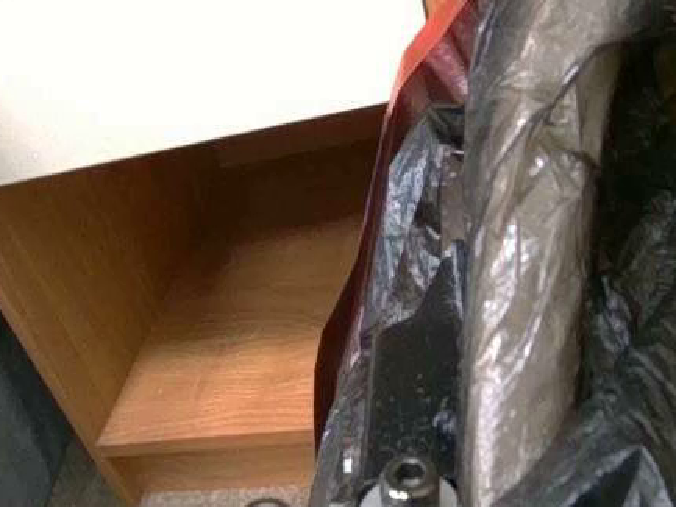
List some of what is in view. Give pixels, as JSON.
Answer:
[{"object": "red wrapper", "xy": [423, 89]}]

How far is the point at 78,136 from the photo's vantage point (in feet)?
1.589

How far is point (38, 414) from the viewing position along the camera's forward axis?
2.316ft

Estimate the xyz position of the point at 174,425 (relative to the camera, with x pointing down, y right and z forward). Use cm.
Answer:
(10.2, -12.8, 63.4)

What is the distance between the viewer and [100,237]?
0.656 m

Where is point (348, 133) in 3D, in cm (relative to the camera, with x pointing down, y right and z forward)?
(-9.0, 1.3, 77.4)

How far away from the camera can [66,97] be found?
1.532 feet

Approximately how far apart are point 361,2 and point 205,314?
0.359 meters

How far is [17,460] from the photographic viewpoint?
67.5 centimetres

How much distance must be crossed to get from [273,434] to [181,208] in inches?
8.99

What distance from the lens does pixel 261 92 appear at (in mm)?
438

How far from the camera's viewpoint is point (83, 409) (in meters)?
0.632

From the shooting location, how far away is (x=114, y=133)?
47.7 centimetres
